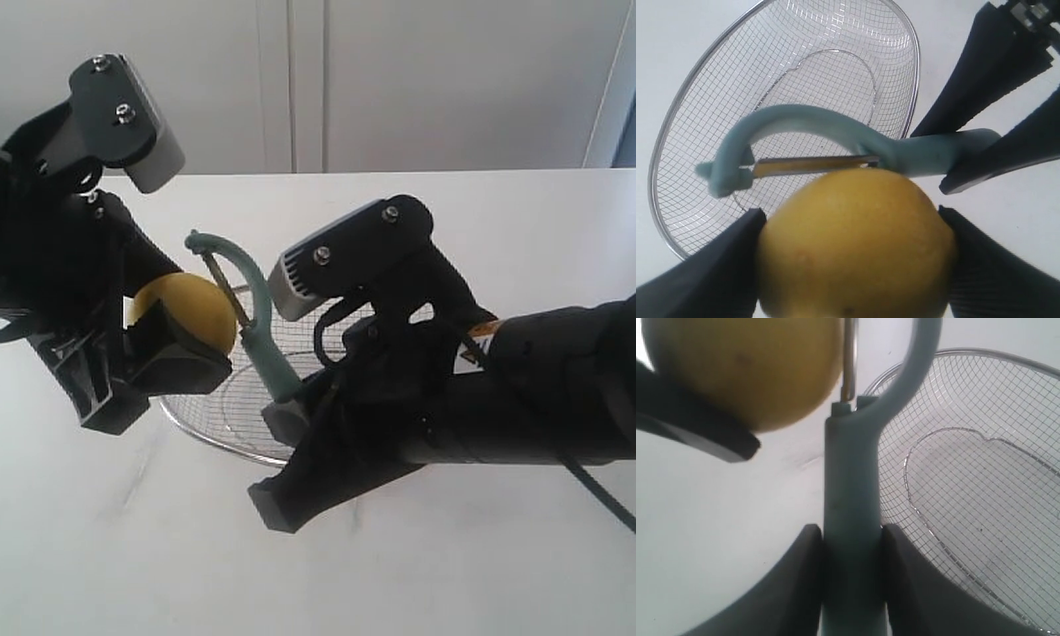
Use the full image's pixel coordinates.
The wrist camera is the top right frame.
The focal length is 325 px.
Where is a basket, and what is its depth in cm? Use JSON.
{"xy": [835, 39], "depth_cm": 37.6}
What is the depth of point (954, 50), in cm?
37.5
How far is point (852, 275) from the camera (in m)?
0.08
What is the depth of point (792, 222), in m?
0.09
